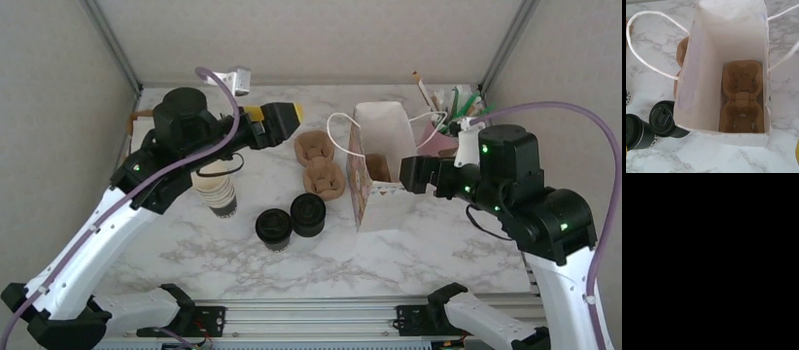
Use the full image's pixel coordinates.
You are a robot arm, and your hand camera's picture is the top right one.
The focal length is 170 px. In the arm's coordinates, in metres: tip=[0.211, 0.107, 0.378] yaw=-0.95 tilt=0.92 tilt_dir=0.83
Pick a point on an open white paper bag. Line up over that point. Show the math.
Open white paper bag: pixel (723, 23)
Spot straight below the gripper: (753, 159)
Error right in the image ≈ -0.016 m
Error up in the image ≈ 0.227 m
Image right, in the arm's axes = (cos(yaw), sin(yaw)) = (cos(-0.95), sin(-0.95)) = (0.582, -0.813)
Image up, in the arm's axes = (-sin(yaw), cos(yaw)) = (0.813, 0.582)
Move = error right * image right + error up * image up = -0.016 * (0.582, -0.813) + 0.227 * (0.813, 0.582) = (0.175, 0.145) m
Target = tip + move = (0.211, 0.107) + (0.175, 0.145) = (0.386, 0.252) m
Distance to move = sqrt(0.175^2 + 0.145^2) = 0.227 m
Lined up already (within 0.02 m)? 0.227 >= 0.02, so no
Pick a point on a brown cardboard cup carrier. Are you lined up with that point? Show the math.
Brown cardboard cup carrier: pixel (741, 96)
Spot straight below the gripper: (753, 159)
Error right in the image ≈ -0.010 m
Error up in the image ≈ 0.146 m
Image right, in the arm's axes = (cos(yaw), sin(yaw)) = (cos(-0.95), sin(-0.95)) = (0.582, -0.813)
Image up, in the arm's axes = (-sin(yaw), cos(yaw)) = (0.813, 0.582)
Move = error right * image right + error up * image up = -0.010 * (0.582, -0.813) + 0.146 * (0.813, 0.582) = (0.113, 0.093) m
Target = tip + move = (0.211, 0.107) + (0.113, 0.093) = (0.324, 0.200) m
Distance to move = sqrt(0.113^2 + 0.093^2) = 0.146 m
Lined up (within 0.02 m)? 0.146 >= 0.02, so no
